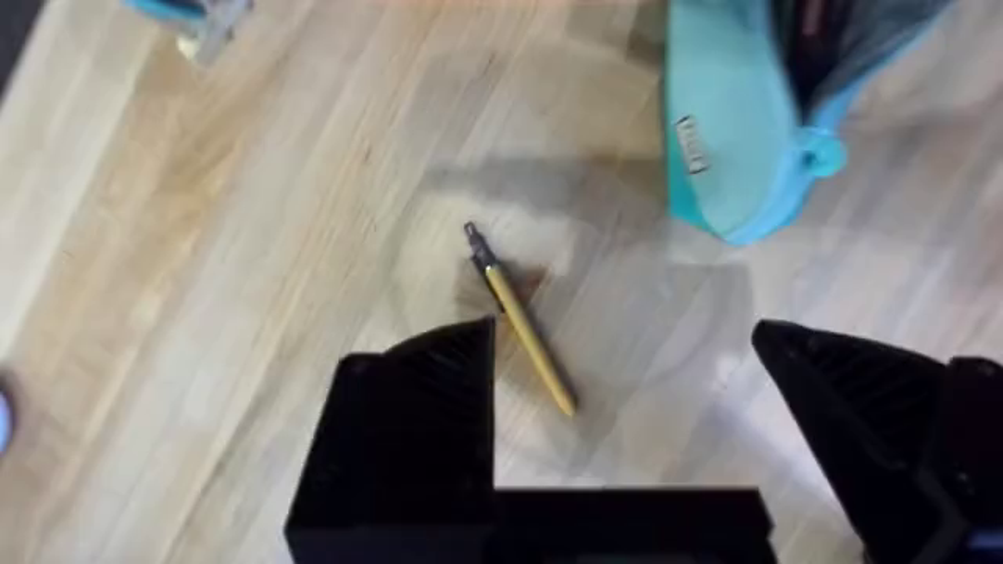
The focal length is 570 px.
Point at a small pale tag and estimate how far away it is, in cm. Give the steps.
Pixel: (690, 146)
Endpoints: (683, 117), (699, 173)
Span in the image = √((699 − 683)² + (173 − 117)²) = 58 px
Real span ≈ 3.4 cm
Distance from the camera = focal length × real span ÷ span in the image = 570 × 3.4 ÷ 58 = 33.4 cm
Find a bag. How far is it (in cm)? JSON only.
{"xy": [737, 133], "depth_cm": 29.8}
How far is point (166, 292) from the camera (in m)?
0.416
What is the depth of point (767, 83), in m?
0.275
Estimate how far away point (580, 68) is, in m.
0.373
